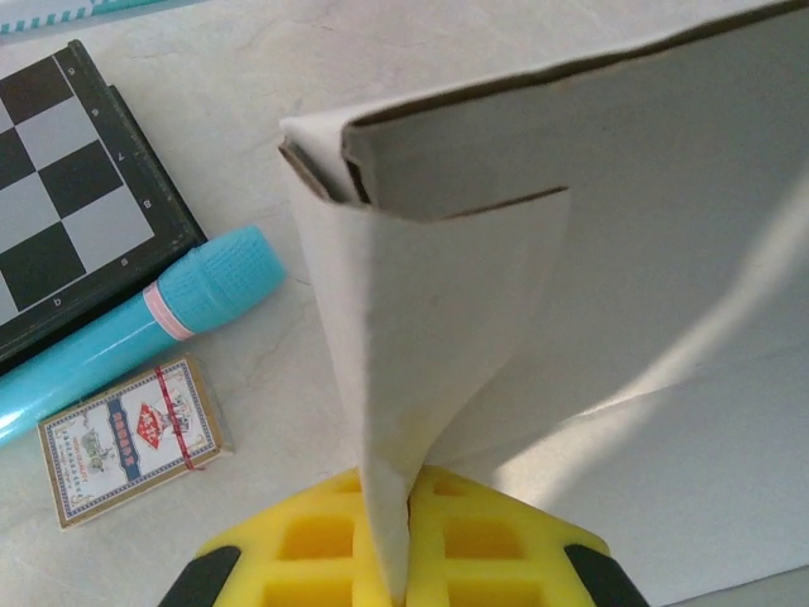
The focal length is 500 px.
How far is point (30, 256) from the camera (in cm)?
27.2
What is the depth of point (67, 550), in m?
0.260
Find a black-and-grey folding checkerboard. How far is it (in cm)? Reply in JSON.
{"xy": [96, 220], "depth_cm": 27.8}
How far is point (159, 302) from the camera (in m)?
0.260
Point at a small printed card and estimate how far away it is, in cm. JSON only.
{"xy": [114, 445], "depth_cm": 25.8}
